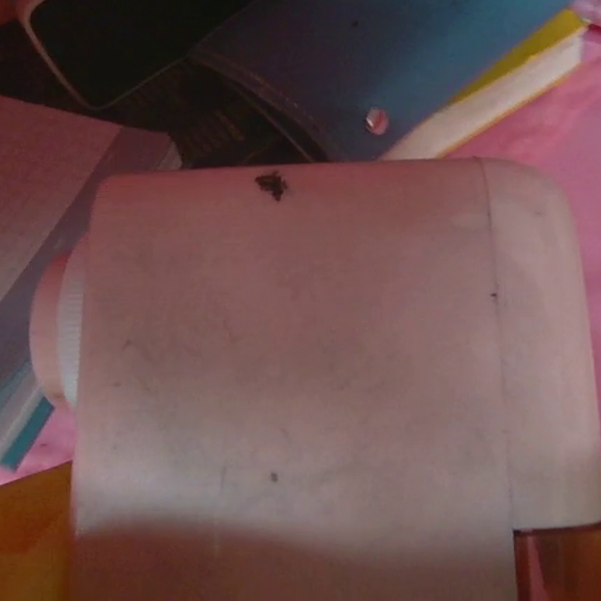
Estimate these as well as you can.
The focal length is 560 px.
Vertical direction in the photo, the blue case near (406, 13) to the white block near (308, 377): down.
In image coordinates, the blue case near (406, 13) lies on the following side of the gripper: right.
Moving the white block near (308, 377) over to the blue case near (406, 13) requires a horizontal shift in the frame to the right.
